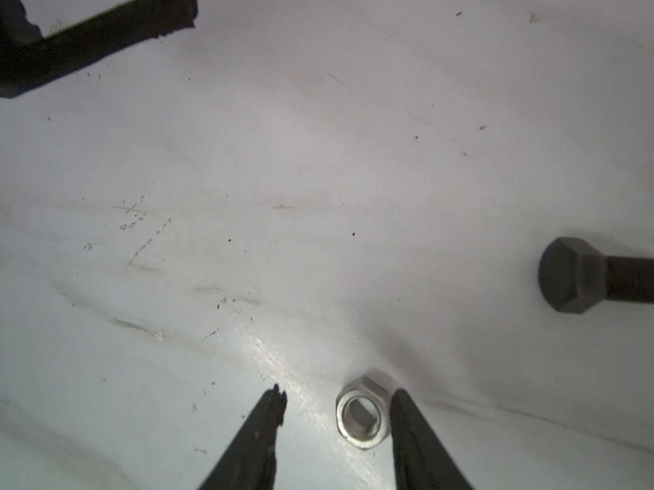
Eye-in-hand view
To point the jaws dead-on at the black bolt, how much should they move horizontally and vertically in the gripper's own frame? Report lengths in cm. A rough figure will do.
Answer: right 10 and up 3
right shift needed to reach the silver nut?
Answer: Yes
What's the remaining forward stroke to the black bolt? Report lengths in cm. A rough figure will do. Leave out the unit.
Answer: 2
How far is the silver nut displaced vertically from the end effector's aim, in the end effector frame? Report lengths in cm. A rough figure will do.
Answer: down 4
